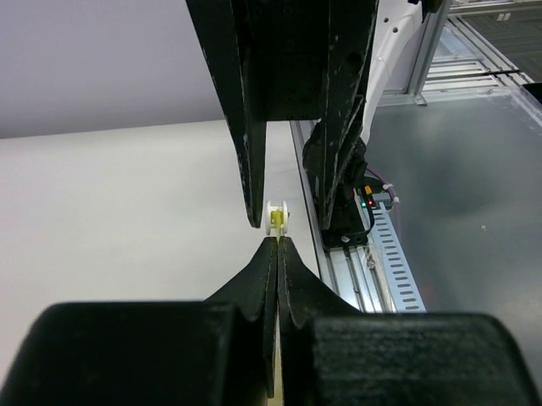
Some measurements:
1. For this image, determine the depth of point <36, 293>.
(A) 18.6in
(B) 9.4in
A
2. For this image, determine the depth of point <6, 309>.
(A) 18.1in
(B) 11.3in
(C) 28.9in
A
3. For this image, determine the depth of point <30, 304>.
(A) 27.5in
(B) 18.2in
B
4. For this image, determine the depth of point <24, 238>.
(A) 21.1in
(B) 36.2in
A
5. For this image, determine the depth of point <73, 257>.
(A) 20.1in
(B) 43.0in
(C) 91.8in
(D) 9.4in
A
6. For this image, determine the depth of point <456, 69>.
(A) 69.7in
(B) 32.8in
B
